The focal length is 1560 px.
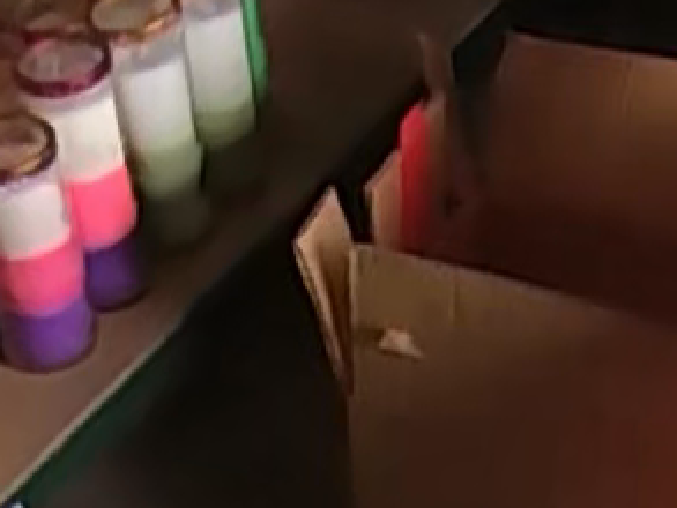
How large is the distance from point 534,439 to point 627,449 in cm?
6.3

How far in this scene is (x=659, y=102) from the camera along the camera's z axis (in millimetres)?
1232

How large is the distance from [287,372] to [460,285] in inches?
10.27

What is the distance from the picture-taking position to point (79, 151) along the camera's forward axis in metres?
1.160

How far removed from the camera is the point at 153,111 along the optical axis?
121.9cm

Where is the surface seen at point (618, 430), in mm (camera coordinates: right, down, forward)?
(182, 115, 1041)

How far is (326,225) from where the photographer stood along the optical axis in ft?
3.432

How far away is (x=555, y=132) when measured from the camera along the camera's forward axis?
1.268m

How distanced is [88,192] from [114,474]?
25.4 cm

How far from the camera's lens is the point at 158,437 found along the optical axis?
128.4 centimetres

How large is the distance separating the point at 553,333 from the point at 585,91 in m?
0.311

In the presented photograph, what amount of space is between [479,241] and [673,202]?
159mm

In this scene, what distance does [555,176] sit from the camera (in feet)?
4.176

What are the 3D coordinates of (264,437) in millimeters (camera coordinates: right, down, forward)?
(-59, 145, 1248)

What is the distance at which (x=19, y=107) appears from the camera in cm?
115.2

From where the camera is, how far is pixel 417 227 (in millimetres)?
1166

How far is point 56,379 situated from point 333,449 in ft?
0.726

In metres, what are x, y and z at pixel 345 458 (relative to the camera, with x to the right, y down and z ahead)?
(0.005, 0.157, 1.217)
